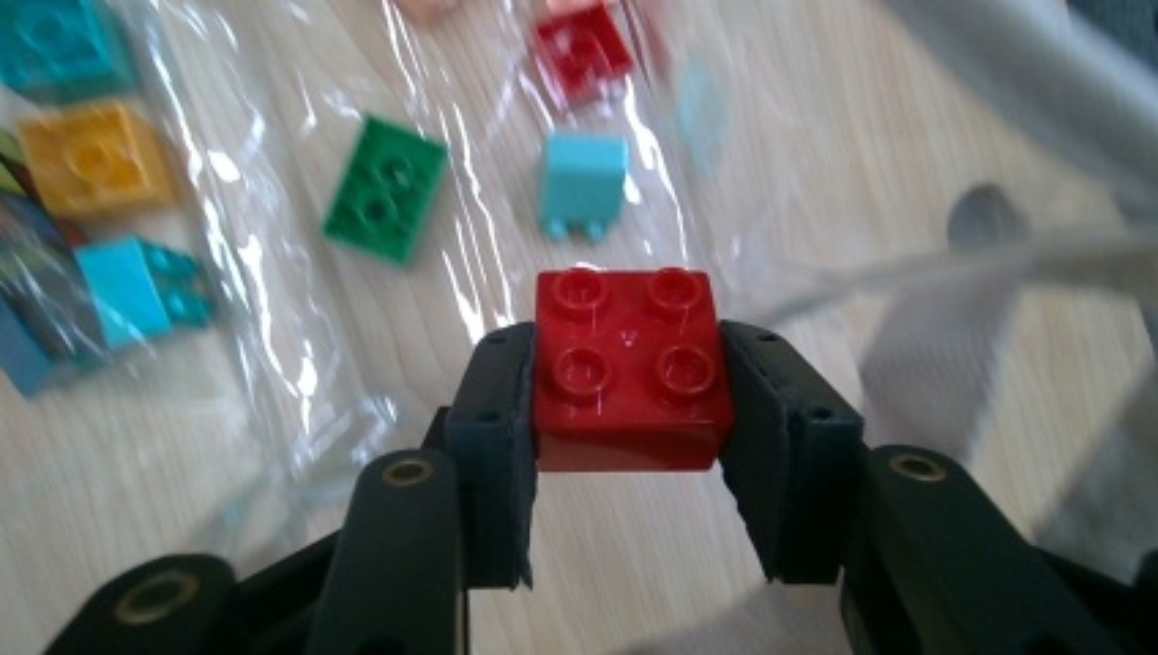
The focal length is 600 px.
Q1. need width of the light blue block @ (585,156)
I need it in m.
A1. roughly 0.031 m

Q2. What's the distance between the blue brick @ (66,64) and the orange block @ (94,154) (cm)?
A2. About 3.0 cm, straight-line.

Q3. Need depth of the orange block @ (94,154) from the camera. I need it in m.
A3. Maybe 0.196 m.

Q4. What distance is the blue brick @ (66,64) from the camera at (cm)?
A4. Roughly 19.5 cm from the viewpoint.

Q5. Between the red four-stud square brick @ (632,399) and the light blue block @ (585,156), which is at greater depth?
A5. The light blue block, it's more distant.

